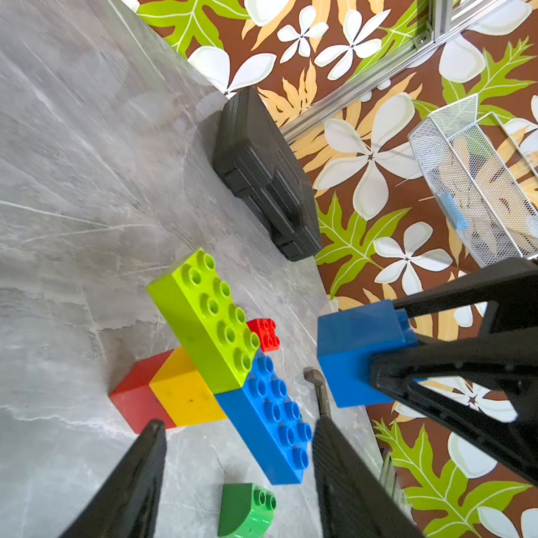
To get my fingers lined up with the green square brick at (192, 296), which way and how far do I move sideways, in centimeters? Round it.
2 to the left
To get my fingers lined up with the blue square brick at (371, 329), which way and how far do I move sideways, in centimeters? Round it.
6 to the right
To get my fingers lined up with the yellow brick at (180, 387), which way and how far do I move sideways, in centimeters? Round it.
3 to the left
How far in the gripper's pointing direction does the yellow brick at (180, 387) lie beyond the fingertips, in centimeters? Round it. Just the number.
6
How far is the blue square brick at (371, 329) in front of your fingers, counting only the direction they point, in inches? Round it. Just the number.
2
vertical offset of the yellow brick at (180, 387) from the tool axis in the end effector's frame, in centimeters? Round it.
4 down
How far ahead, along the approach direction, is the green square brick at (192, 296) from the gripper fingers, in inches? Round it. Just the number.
2
